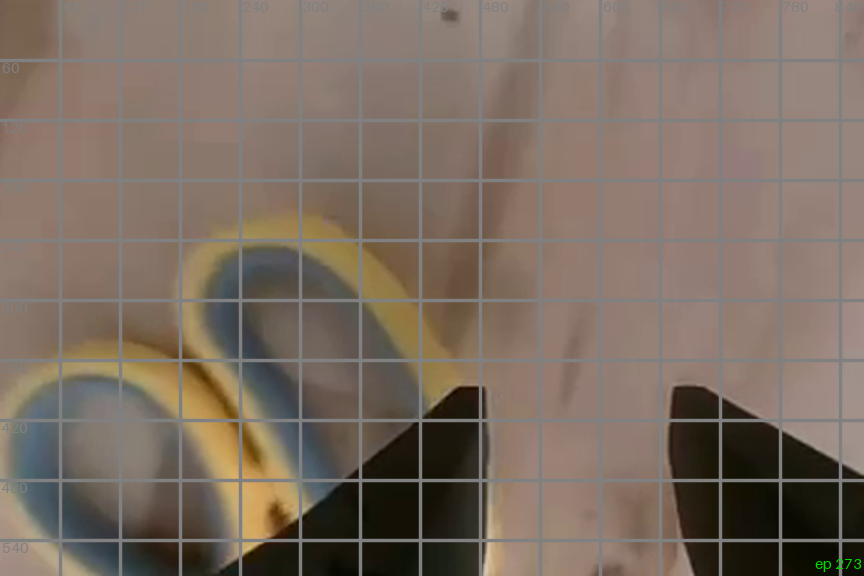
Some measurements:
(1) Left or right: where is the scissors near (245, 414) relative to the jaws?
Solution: Looks like left.
